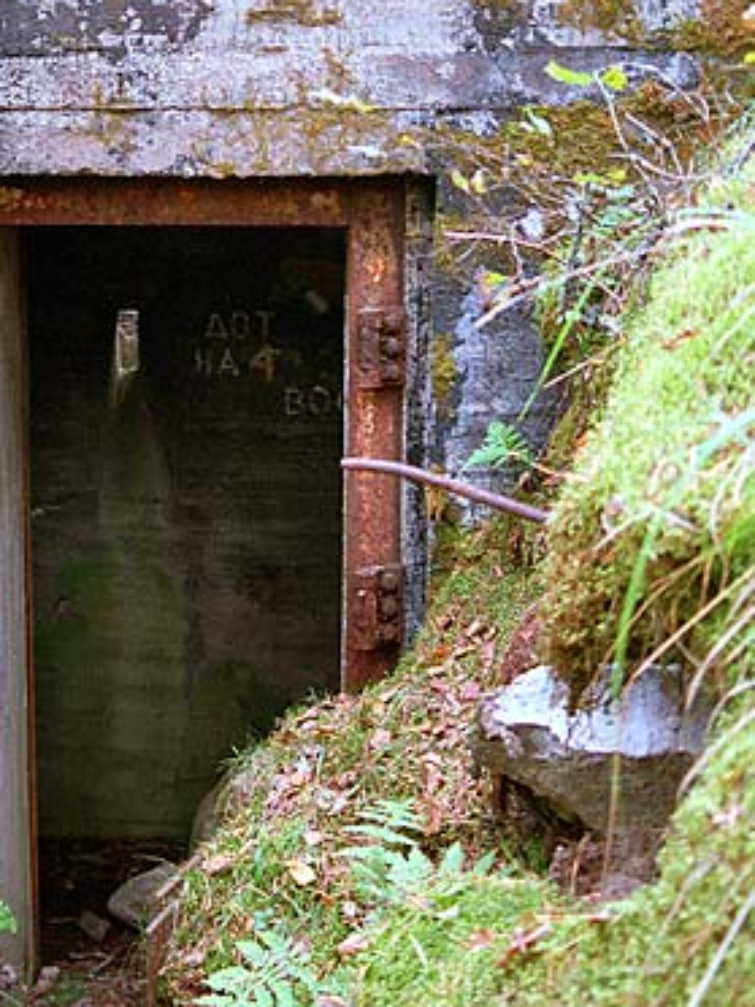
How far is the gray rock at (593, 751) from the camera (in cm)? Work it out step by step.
Edge pixels: (474, 747), (704, 747)
Real span: about 37.3 cm
Span in the image = 704 - 474 = 230 px
Focal length: about 1570 px
Distance = focal length * real span / span in the image = 1570 * 37.3 / 230 = 254.6 cm
